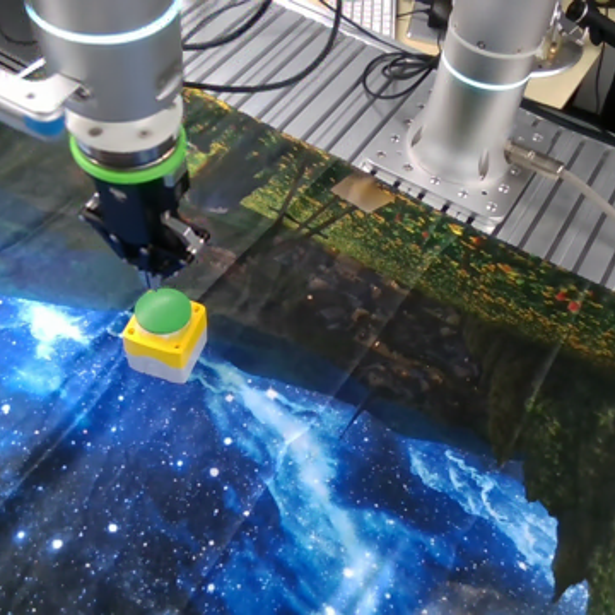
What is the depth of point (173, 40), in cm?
52.9
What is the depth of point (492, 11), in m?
0.935
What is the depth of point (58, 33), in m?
0.493
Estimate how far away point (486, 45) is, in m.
0.968
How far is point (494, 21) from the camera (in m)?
0.942
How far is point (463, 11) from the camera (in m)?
0.968
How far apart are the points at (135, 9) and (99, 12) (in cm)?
2.2
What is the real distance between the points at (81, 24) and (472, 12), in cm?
60.4
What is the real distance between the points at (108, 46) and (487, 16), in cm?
57.7
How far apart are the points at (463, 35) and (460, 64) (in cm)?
4.0
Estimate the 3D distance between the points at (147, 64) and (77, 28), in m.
0.052
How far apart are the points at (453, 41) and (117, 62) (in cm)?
60.1
